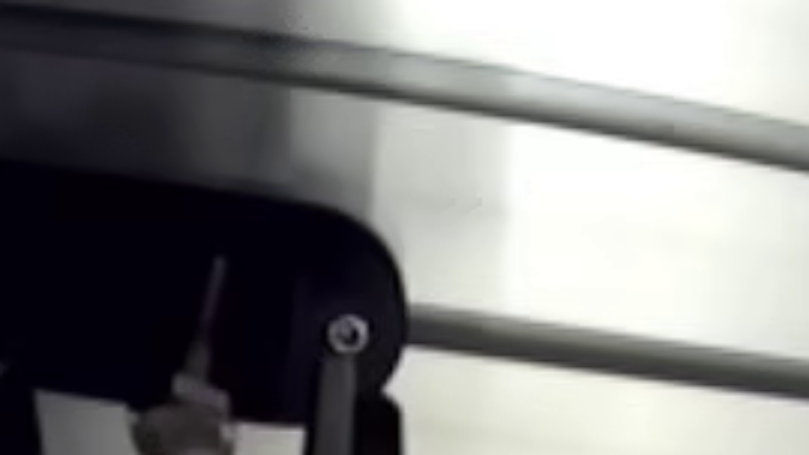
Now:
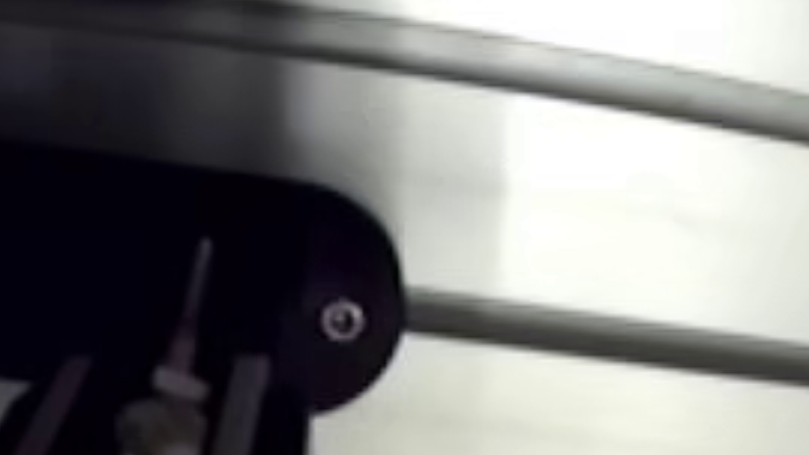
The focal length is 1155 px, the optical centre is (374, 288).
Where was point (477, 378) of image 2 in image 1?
[475, 389]
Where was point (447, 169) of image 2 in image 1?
[451, 192]
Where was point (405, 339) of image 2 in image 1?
[407, 352]
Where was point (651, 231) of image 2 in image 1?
[641, 251]
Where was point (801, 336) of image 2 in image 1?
[784, 351]
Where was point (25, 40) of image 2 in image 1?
[49, 69]
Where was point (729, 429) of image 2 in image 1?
[716, 439]
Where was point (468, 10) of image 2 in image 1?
[468, 43]
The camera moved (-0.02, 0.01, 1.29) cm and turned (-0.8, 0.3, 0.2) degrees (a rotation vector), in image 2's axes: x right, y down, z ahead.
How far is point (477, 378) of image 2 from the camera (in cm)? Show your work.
Match in image 1: (475, 389)
Lens distortion: small
Corrected for the turn = (475, 389) rotated by (0.8, -0.3, -0.2) degrees = (469, 372)
Shift in x = 469 - 477 = -8 px, too small to triangulate
Estimated depth ≈ 22.6 cm
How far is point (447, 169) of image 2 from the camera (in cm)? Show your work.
Match in image 1: (451, 192)
Lens distortion: small
Corrected for the turn = (451, 192) rotated by (0.8, -0.3, -0.2) degrees = (445, 176)
Shift in y = 176 - 169 = 7 px, too small to triangulate
Estimated depth ≈ 20.9 cm
